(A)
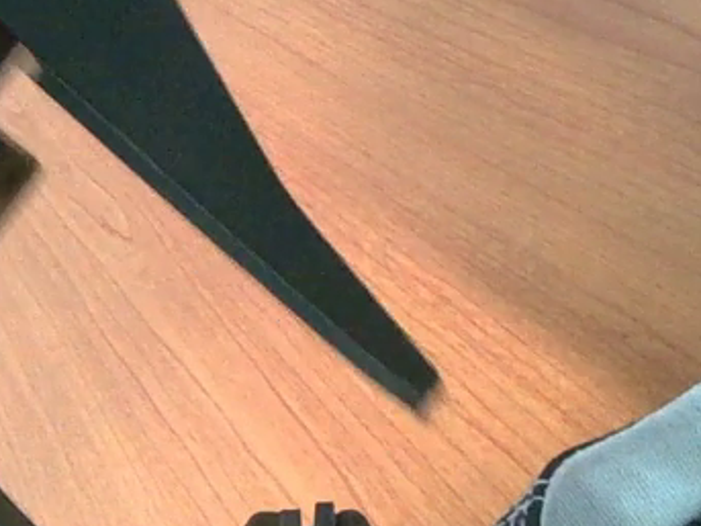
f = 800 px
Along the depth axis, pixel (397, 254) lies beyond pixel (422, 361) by 6 in.
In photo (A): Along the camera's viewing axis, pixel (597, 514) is 5 in out.
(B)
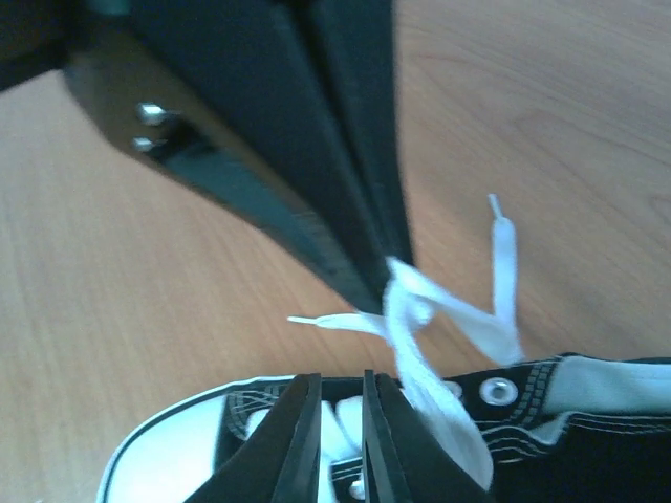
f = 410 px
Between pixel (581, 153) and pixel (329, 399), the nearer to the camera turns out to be pixel (329, 399).
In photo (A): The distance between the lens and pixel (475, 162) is 10 in.
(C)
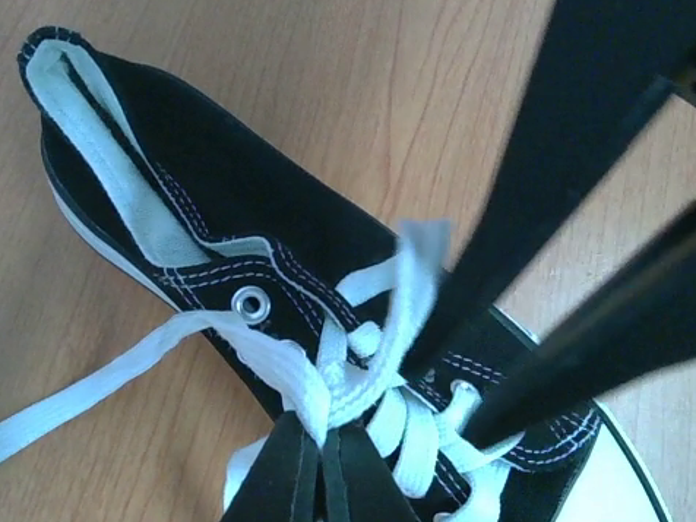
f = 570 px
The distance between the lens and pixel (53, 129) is 6 in.
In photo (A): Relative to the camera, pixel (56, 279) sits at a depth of 14 in.
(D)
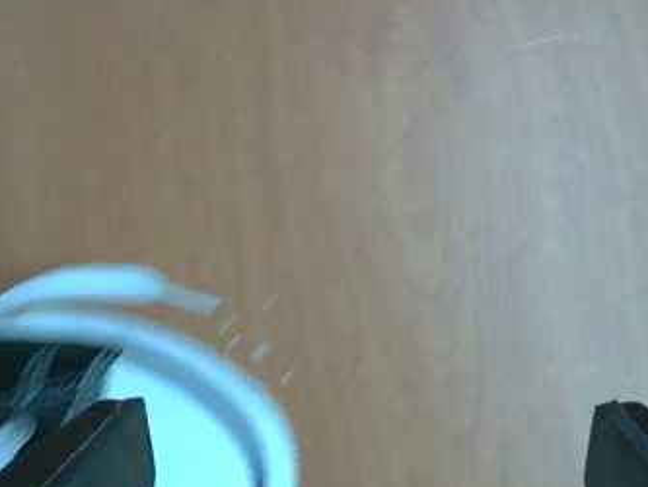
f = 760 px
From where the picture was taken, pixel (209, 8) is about 11 in away.
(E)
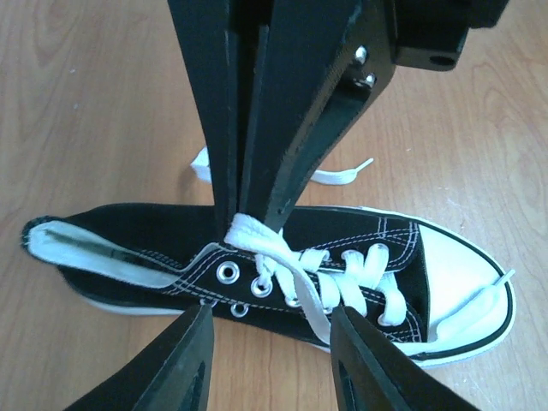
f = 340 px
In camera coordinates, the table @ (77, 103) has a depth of 10 in.
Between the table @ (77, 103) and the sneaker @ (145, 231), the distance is 6 in.
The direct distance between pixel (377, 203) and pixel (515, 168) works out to 5 in.
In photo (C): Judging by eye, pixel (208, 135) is 7 in from the camera.
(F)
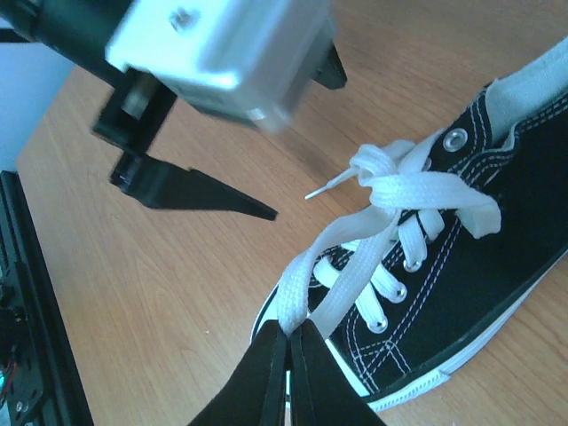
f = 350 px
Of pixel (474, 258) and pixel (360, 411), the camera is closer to pixel (360, 411).
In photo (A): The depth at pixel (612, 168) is 9 in.
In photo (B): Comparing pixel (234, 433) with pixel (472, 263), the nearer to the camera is pixel (234, 433).
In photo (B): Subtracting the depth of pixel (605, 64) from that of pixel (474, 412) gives -6 in.
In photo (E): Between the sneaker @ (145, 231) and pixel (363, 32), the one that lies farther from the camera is the sneaker @ (145, 231).
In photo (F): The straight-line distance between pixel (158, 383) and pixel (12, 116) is 20 in.
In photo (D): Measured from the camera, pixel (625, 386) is 11 in away.
